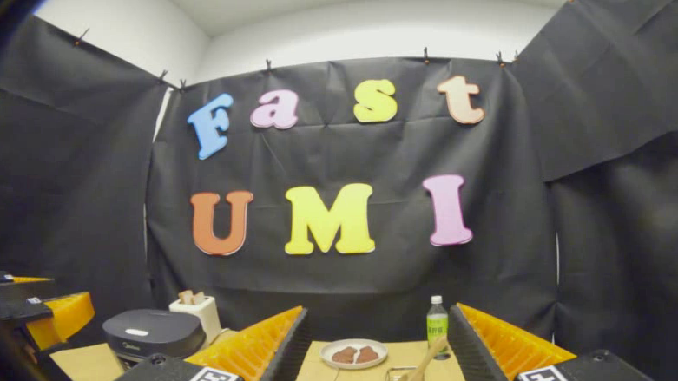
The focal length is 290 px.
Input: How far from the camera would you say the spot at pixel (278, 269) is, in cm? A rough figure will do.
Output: 107 cm
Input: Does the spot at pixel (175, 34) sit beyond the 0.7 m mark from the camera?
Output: yes
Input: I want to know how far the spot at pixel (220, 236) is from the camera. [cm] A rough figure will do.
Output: 113 cm
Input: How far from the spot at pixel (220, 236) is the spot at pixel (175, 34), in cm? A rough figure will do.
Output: 196 cm
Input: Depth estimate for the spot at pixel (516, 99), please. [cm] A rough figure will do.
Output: 108 cm
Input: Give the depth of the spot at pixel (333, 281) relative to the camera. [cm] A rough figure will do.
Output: 102 cm
